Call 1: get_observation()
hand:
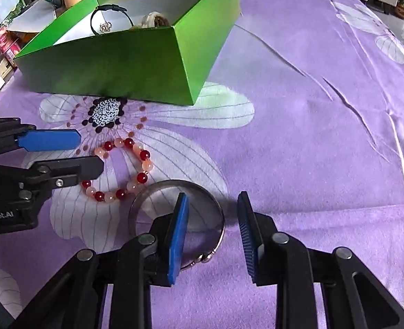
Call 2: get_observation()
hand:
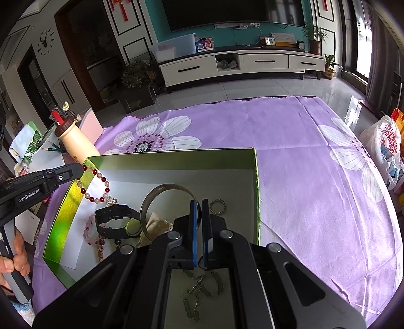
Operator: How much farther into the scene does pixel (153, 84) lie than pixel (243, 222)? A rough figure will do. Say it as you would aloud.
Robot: fifty-four inches
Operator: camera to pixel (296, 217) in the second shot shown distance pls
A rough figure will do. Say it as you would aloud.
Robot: six inches
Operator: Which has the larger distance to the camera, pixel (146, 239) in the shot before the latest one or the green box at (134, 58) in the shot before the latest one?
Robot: the green box at (134, 58) in the shot before the latest one
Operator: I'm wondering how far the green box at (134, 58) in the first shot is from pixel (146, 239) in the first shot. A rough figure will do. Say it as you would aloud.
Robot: five inches
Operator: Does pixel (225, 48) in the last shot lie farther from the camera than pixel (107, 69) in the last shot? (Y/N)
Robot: N
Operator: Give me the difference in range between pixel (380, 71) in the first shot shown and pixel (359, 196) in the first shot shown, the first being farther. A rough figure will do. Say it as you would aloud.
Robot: two inches
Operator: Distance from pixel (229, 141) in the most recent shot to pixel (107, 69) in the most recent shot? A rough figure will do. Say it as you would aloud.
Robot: one hundred forty inches
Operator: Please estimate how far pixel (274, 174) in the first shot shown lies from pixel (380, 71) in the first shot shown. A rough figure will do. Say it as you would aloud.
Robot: eight inches
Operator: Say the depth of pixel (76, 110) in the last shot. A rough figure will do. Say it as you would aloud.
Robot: seventy-eight inches
